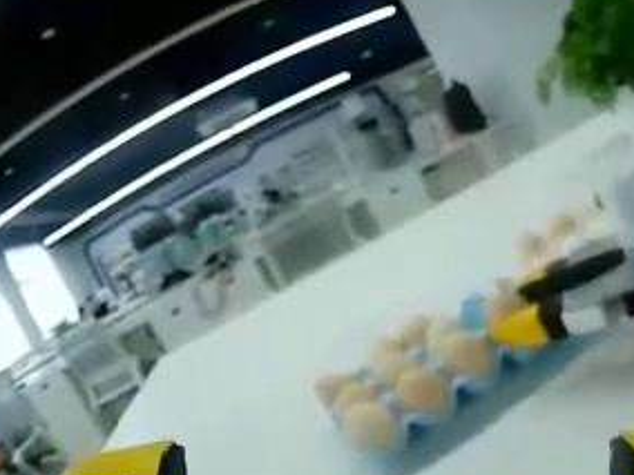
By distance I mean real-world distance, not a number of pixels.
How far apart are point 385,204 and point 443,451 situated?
269.6 centimetres

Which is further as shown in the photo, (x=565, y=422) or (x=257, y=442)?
(x=257, y=442)

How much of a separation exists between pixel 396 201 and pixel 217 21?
245.3 cm

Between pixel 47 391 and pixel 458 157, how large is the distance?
3.43 meters

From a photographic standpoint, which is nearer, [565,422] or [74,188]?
[565,422]

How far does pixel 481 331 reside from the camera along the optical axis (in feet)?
1.32

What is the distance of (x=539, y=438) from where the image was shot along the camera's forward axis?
280 mm

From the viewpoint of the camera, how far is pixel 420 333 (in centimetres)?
43.6

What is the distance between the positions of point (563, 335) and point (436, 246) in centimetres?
59.7

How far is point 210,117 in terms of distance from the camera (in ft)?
16.36

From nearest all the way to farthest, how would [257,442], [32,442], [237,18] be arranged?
[257,442]
[32,442]
[237,18]

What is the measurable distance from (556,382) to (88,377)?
3.22 meters

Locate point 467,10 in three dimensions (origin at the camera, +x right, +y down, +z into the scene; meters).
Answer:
(1.112, -1.760, 3.222)

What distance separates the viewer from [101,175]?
5.00 m

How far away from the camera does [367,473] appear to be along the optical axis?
35.3cm

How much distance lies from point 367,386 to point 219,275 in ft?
8.33

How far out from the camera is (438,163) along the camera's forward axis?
3421mm

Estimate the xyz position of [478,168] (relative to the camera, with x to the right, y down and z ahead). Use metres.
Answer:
(1.224, -0.528, 3.440)

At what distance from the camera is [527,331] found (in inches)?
12.58

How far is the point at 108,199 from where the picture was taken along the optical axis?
5.04 metres

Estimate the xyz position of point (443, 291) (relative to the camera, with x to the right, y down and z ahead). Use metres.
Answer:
(0.179, 0.077, 0.658)

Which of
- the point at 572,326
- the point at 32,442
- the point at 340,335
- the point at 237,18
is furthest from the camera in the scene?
the point at 237,18

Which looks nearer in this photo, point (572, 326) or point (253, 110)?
point (572, 326)
